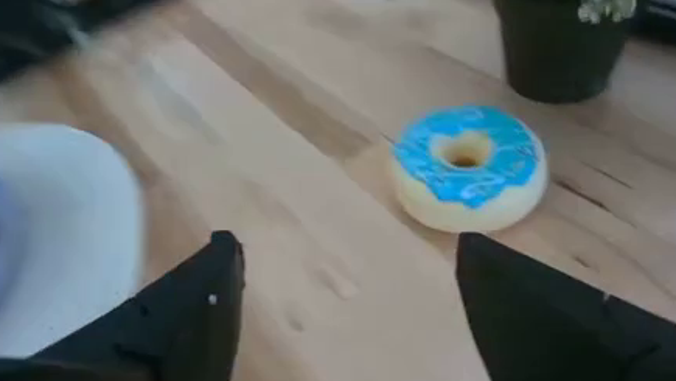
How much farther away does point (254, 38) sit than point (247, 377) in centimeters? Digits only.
21.8
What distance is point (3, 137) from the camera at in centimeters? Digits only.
41.1
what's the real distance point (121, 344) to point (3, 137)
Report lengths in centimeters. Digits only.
44.1
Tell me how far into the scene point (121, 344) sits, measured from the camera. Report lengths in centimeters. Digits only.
6.1
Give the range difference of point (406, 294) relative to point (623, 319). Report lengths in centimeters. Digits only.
18.2
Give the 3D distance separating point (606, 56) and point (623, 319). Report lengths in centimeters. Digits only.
27.3
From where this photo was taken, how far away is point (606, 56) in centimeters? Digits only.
29.9
